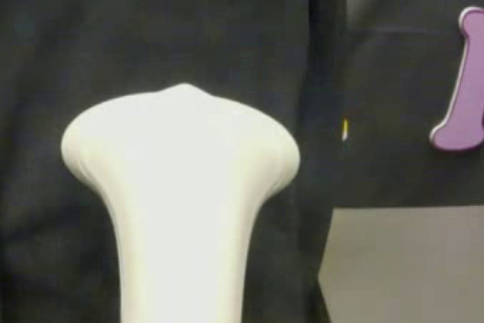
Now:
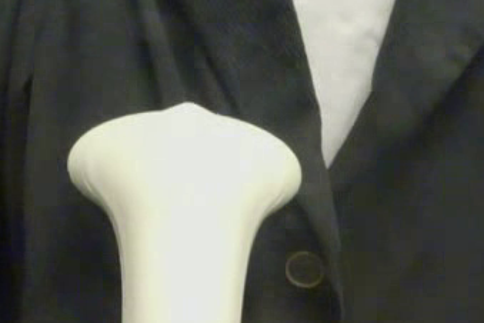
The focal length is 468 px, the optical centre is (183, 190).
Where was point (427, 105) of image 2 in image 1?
out of view
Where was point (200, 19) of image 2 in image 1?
out of view
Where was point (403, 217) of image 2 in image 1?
[21, 8]
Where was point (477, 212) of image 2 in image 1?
out of view
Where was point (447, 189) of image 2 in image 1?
out of view
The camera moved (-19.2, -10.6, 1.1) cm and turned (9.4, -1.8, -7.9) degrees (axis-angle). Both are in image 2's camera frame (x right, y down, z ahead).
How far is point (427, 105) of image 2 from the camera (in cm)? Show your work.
Same point in image 1: out of view, so can't triangulate
Depth by eye ~ 22.1 cm
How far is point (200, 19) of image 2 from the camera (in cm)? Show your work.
Same point in image 1: out of view, so can't triangulate
Depth by eye ~ 24.2 cm
